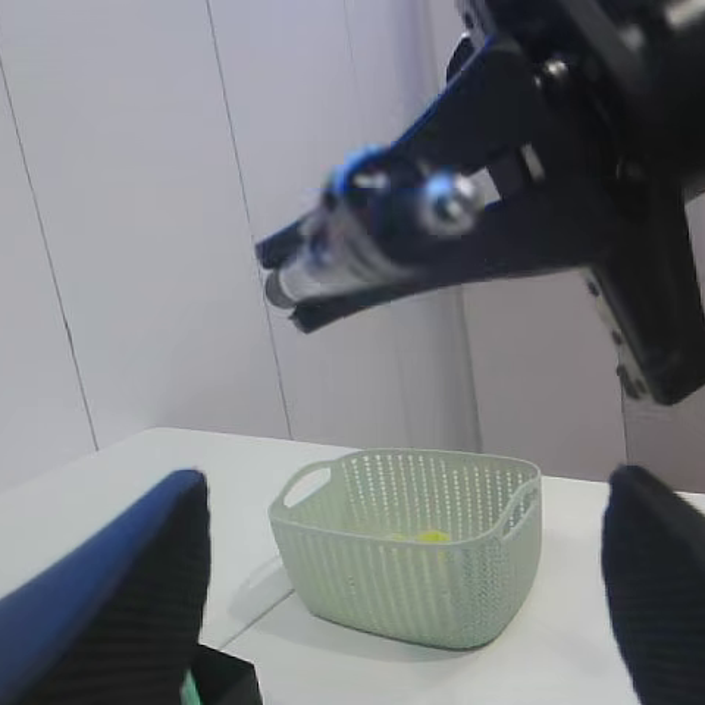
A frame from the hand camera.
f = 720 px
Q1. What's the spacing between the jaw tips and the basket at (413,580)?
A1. Looks like 16.4 inches.

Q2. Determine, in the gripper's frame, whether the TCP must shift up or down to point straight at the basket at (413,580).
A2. Move down.

